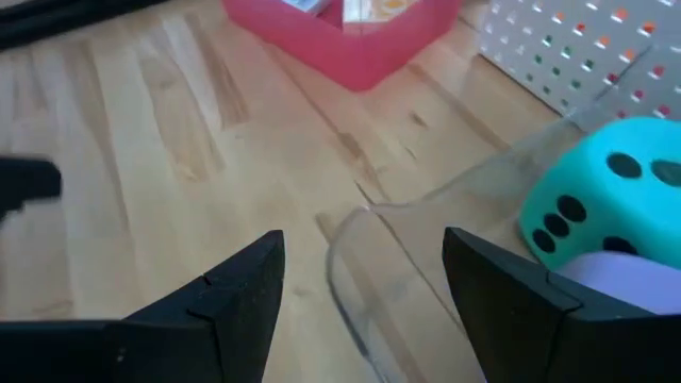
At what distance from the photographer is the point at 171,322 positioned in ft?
0.176

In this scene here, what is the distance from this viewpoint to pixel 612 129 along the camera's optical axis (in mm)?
192

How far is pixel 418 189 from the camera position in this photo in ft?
0.905

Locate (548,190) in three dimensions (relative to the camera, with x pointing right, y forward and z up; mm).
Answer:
(122, 200, 0)

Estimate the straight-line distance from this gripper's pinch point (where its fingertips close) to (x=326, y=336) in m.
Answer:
0.134

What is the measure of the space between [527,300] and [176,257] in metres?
0.247

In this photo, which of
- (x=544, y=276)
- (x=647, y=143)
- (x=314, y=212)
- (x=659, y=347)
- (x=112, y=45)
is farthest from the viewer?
(x=112, y=45)

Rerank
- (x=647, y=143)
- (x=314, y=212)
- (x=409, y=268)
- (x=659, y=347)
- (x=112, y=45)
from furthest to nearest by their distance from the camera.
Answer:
(x=112, y=45) > (x=314, y=212) > (x=409, y=268) > (x=647, y=143) > (x=659, y=347)

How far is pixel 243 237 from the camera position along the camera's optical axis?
10.34 inches

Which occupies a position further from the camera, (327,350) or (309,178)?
(309,178)

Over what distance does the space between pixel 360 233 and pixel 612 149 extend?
0.159 m

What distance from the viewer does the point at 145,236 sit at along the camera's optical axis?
268 mm

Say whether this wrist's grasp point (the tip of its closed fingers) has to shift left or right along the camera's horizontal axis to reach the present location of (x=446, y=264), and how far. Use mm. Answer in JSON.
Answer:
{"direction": "right", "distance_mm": 22}

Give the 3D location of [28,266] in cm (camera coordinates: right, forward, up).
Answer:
(-23.4, 26.0, -5.7)

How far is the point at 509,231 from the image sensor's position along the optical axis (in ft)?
0.823

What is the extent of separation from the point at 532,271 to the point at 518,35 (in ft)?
1.005

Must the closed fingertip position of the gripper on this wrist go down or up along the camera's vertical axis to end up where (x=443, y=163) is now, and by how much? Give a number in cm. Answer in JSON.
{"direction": "up", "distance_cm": 4.1}

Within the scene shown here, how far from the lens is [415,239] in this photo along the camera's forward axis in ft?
0.828

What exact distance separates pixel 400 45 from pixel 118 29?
1.204 ft

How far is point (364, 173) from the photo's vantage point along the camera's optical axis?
0.288 meters

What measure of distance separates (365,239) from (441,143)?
0.113 m

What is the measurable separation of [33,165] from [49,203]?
0.120 metres

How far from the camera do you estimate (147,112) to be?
13.73 inches

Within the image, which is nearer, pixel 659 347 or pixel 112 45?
pixel 659 347

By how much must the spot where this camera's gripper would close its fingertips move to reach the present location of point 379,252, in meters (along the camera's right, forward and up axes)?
(0.019, 0.140, -0.026)

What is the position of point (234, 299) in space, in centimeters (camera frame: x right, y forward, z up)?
(-2.0, 6.6, -2.1)

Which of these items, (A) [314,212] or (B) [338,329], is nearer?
(B) [338,329]
